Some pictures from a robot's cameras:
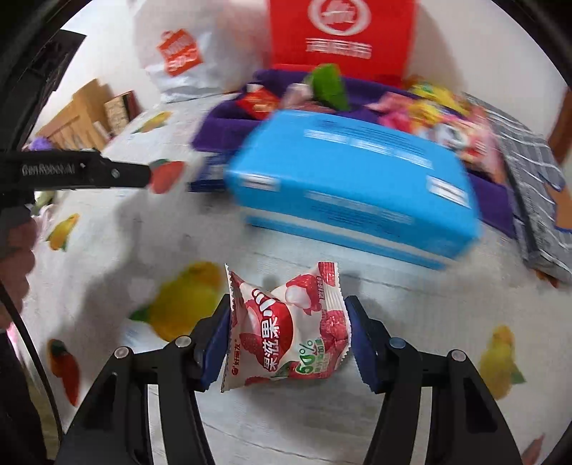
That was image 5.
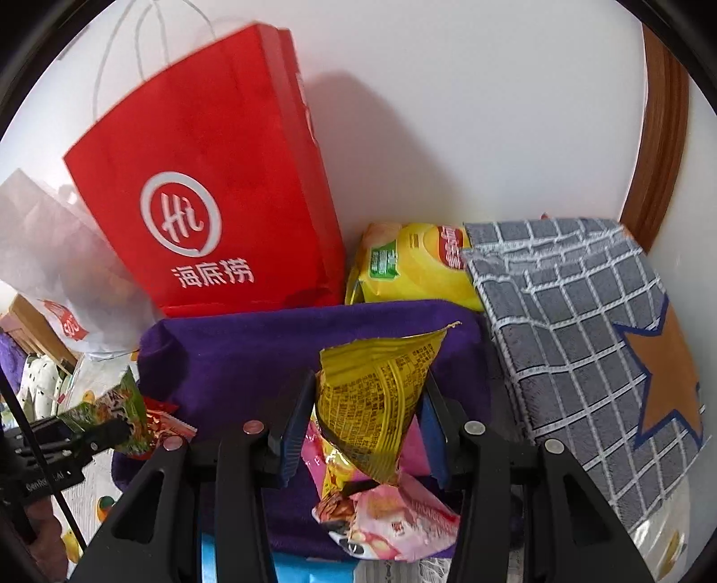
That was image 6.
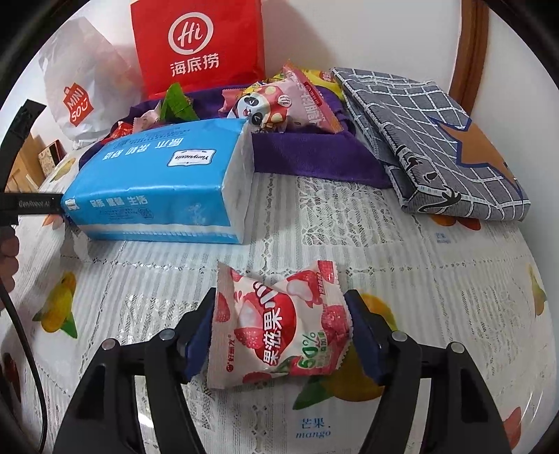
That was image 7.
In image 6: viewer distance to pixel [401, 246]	28 cm
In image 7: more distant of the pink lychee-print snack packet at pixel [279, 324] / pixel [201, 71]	pixel [201, 71]
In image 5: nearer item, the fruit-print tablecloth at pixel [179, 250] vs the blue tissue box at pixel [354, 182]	the blue tissue box
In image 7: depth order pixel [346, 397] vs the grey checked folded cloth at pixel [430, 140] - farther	the grey checked folded cloth at pixel [430, 140]
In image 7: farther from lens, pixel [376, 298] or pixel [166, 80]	pixel [166, 80]
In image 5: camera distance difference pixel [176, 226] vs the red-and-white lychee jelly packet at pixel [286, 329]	7 cm
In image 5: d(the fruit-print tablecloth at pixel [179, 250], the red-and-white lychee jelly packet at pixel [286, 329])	11 cm
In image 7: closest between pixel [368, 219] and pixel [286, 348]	pixel [286, 348]
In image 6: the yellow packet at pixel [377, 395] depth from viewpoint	10 cm
